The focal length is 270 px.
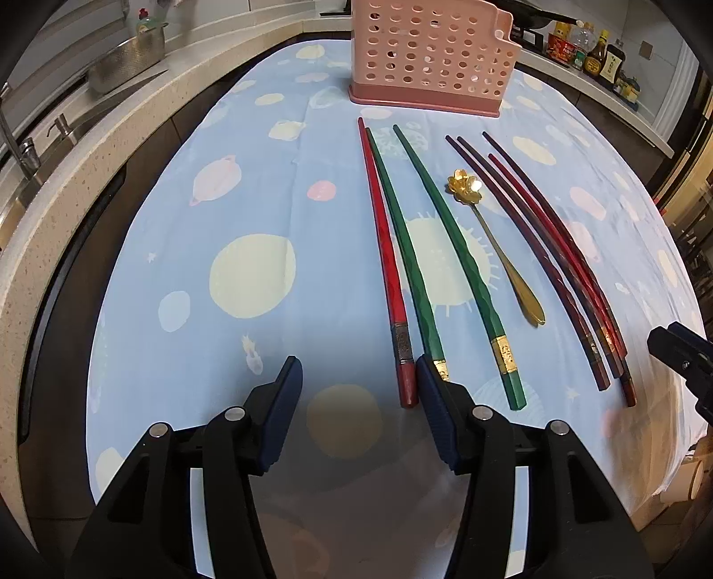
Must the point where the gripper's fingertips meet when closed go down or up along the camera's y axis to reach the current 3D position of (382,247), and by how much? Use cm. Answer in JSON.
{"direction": "up", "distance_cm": 5.8}

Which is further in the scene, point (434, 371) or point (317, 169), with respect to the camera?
point (317, 169)

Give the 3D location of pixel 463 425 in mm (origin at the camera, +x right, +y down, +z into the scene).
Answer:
(32, 41, 71)

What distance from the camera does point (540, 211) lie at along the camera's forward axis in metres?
0.172

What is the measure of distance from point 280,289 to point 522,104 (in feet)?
1.433

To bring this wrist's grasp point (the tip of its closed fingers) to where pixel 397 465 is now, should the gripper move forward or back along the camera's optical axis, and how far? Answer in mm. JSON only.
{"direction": "back", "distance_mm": 29}

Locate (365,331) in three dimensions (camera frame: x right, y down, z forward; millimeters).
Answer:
(4, 20, 131)

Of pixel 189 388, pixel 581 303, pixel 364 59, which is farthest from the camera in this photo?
pixel 364 59

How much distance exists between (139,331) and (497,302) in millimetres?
210

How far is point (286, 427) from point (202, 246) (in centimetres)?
12.2

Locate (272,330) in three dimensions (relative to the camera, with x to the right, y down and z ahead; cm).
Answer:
(-4.2, 2.0, 13.0)

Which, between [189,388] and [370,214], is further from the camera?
[370,214]

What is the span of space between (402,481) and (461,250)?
126mm

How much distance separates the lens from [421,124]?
223 millimetres

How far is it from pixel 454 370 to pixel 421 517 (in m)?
0.074

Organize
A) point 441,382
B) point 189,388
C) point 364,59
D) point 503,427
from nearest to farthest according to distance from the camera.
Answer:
point 503,427 → point 441,382 → point 189,388 → point 364,59

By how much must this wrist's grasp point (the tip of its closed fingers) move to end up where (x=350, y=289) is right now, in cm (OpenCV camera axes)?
(-0.3, -3.5, 1.1)

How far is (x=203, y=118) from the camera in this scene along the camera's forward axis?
0.954 feet

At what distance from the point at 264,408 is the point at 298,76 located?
15.43 inches

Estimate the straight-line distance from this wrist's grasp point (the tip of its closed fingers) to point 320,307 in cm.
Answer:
3.2

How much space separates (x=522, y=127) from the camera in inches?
9.82

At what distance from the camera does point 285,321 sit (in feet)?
0.433

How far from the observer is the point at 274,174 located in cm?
18.2

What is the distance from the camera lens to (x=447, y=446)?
71 millimetres

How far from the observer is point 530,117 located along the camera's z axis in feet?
0.886

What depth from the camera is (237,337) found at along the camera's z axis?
12.7 centimetres

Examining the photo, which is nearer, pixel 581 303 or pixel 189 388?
pixel 189 388
